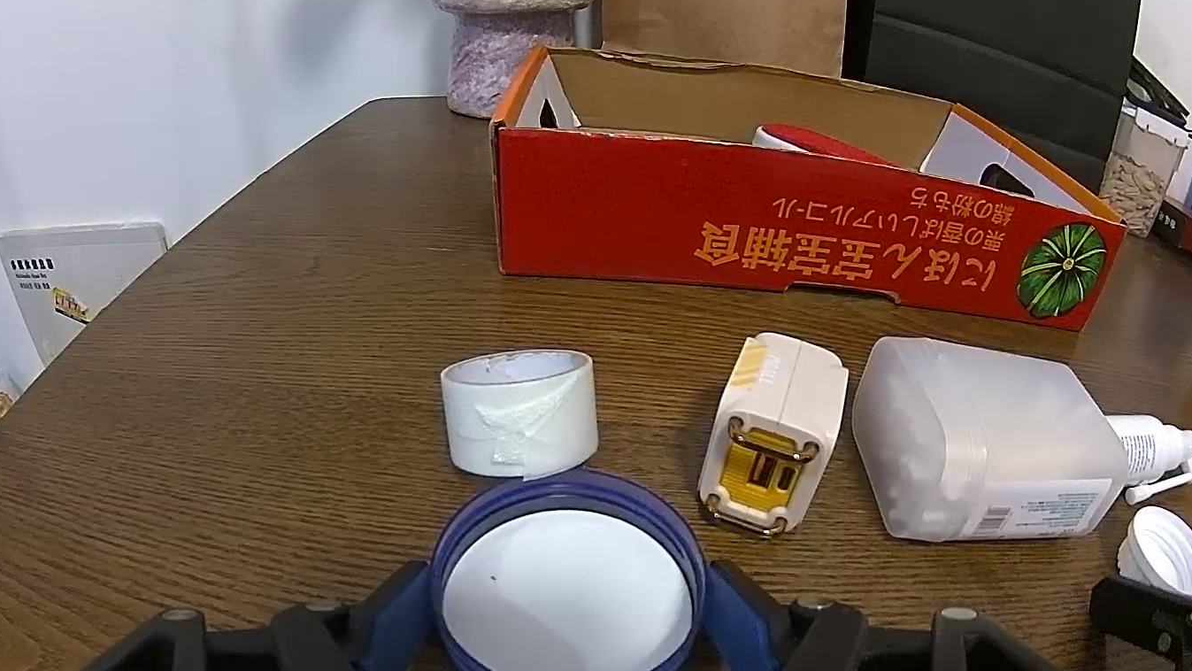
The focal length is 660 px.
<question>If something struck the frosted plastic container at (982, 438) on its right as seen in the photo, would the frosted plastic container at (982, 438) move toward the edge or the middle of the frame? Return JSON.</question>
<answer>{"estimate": "the middle"}</answer>
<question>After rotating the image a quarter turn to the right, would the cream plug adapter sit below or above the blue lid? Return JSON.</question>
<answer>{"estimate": "below"}</answer>
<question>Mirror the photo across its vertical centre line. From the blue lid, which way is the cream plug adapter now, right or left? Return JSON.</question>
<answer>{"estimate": "left"}</answer>
